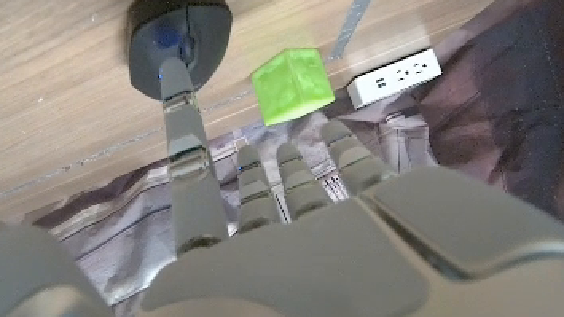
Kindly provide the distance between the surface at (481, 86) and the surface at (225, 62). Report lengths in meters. Around 0.581m
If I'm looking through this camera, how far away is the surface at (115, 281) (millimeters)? Around 698mm
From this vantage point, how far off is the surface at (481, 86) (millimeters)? Around 712mm
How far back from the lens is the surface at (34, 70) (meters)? Around 0.182m
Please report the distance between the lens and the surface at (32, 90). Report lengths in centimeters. Around 20.1cm
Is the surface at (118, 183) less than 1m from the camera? Yes
